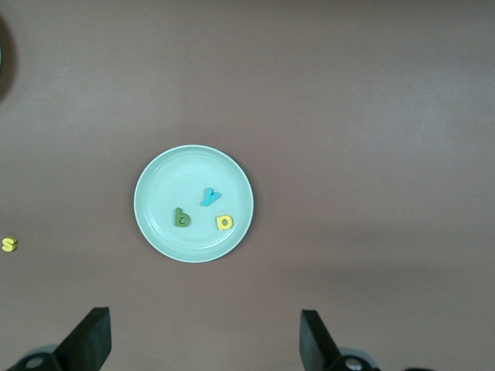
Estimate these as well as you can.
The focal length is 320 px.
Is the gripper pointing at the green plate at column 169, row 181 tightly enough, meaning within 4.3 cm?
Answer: no
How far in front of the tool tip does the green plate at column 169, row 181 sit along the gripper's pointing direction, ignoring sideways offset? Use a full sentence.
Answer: Moving straight along its axis, the tool tip reaches the level of the green plate at column 169, row 181 after 39.5 cm.
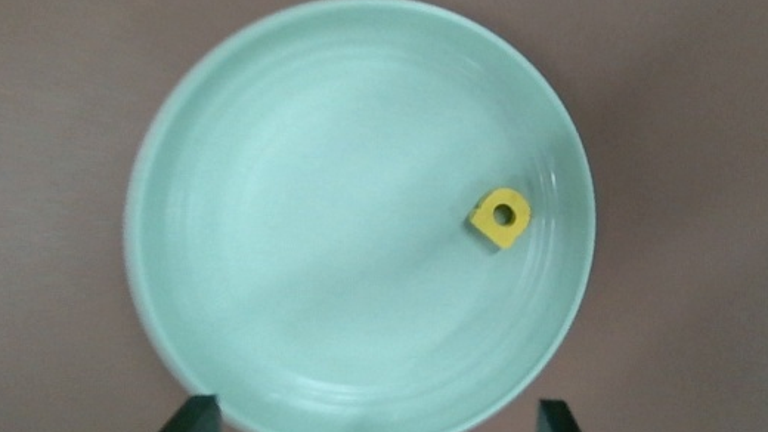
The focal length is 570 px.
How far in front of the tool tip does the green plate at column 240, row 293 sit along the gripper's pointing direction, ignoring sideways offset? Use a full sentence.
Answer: Moving straight along its axis, the tool tip reaches the level of the green plate after 9.3 cm.
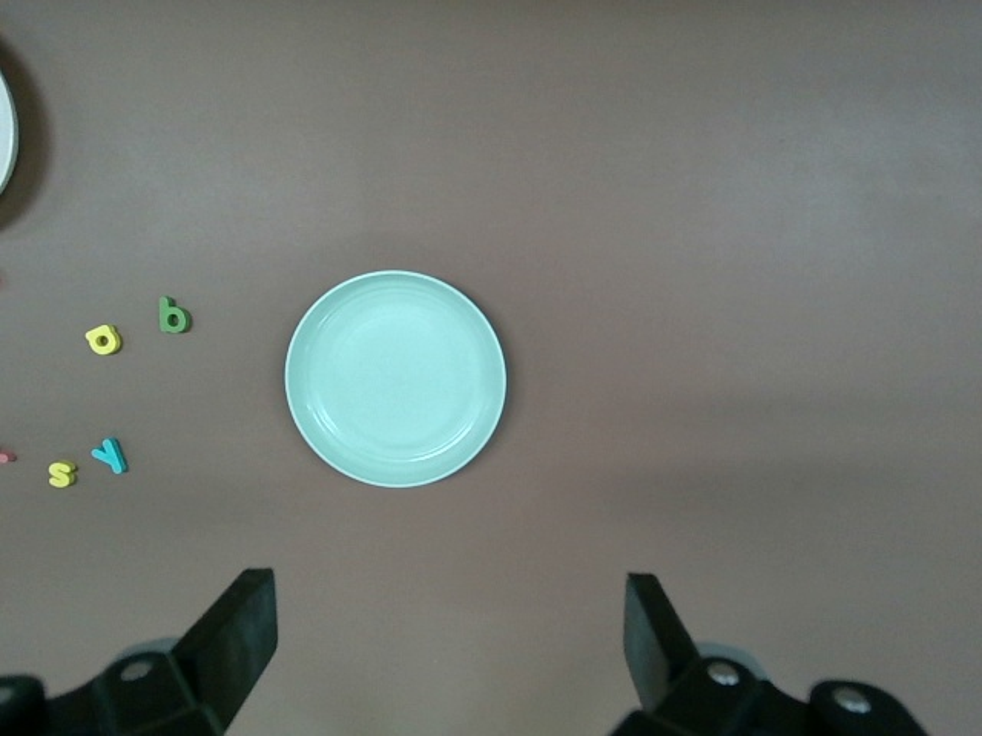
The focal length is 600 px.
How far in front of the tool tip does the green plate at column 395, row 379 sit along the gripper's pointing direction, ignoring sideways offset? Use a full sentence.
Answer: Moving straight along its axis, the tool tip reaches the level of the green plate after 39.5 cm.
